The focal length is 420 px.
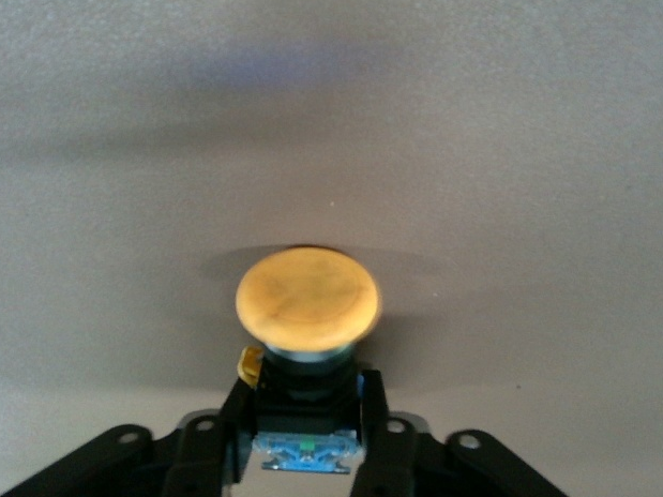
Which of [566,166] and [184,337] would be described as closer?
[566,166]

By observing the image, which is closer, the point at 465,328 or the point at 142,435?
the point at 142,435

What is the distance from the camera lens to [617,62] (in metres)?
0.096

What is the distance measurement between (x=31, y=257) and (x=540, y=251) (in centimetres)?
16.0

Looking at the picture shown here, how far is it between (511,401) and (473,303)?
5.4 cm

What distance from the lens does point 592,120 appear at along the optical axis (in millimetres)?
103

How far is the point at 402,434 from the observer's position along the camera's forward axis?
0.113 metres

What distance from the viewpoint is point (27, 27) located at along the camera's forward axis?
0.098 meters

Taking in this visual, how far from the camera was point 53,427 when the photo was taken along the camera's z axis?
18.1cm

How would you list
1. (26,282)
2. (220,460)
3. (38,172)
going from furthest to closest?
1. (26,282)
2. (38,172)
3. (220,460)

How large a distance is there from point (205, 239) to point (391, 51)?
74mm

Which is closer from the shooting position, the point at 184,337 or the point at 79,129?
the point at 79,129

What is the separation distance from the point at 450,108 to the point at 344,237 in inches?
1.81

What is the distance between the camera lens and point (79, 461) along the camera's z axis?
9.9 cm

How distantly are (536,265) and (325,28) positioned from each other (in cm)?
9.1

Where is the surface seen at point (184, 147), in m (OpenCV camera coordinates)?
(-0.039, -0.027, 0.112)

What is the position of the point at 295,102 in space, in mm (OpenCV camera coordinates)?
(-9, -37, 104)

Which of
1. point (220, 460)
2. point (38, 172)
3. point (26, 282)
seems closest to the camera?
point (220, 460)

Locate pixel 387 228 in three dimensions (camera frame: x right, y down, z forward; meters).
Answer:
(0.016, -0.006, 0.122)

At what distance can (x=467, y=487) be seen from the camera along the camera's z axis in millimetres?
101

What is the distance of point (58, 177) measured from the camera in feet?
0.387

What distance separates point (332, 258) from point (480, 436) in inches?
2.44

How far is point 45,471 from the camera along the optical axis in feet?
0.315
